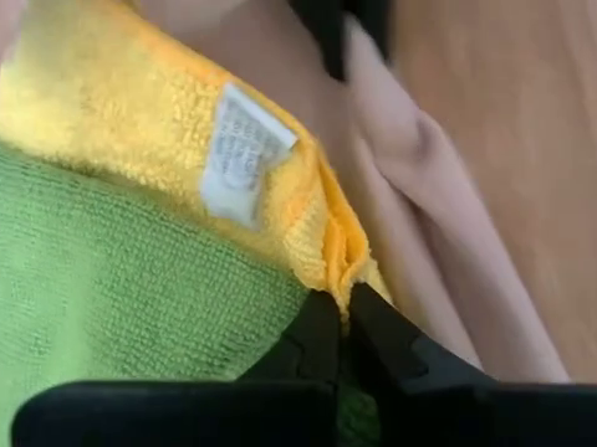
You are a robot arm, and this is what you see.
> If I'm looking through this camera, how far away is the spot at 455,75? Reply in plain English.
Measured from the camera, the spot at 455,75 is 119 millimetres away.
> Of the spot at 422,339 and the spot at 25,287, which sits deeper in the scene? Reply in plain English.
Of the spot at 422,339 and the spot at 25,287, the one sitting further away is the spot at 25,287.
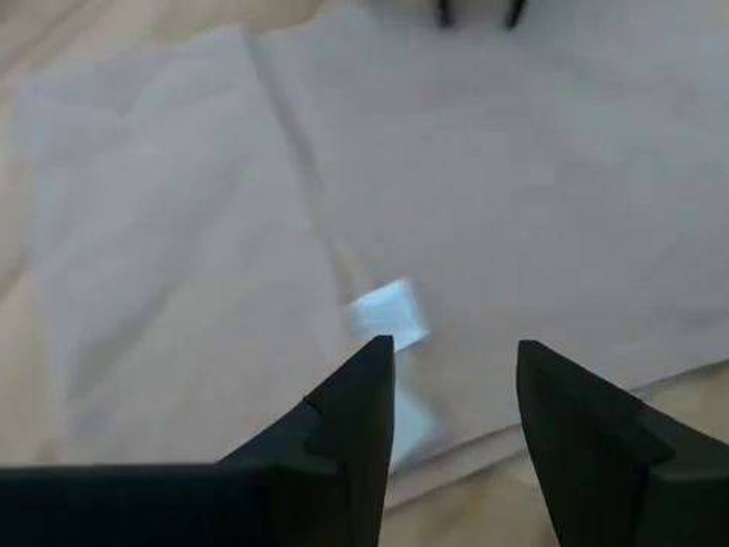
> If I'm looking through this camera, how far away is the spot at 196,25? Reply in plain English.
Measured from the camera, the spot at 196,25 is 268 millimetres away.
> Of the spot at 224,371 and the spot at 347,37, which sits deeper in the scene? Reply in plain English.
Of the spot at 224,371 and the spot at 347,37, the one sitting further away is the spot at 347,37.
